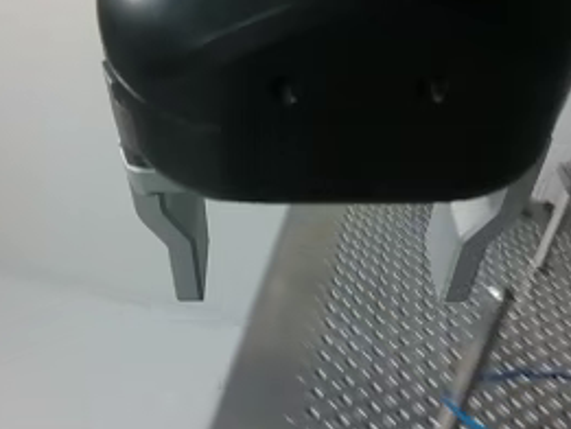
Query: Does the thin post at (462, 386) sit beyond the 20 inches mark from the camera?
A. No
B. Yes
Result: A. No
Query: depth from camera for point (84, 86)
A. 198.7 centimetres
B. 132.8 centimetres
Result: B. 132.8 centimetres
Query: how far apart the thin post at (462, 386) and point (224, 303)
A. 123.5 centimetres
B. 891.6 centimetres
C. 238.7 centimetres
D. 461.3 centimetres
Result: A. 123.5 centimetres
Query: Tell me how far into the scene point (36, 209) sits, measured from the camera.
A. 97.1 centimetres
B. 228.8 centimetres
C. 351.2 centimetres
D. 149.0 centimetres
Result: D. 149.0 centimetres
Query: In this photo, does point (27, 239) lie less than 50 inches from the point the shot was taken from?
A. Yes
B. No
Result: B. No
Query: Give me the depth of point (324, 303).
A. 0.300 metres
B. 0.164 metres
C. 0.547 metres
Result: C. 0.547 metres
